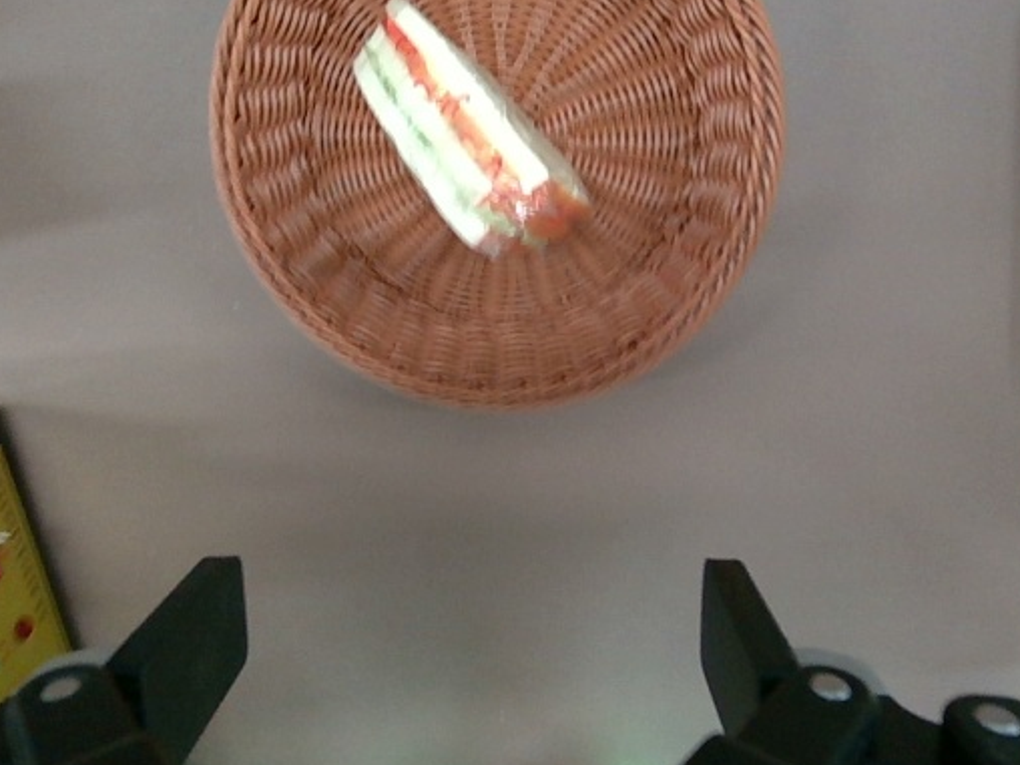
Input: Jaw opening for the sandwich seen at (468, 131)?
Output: Looks like 5.5 cm.
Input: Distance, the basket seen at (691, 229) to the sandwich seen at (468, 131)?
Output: ~15.1 cm
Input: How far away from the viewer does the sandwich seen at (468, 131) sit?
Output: Depth: 34.4 cm.
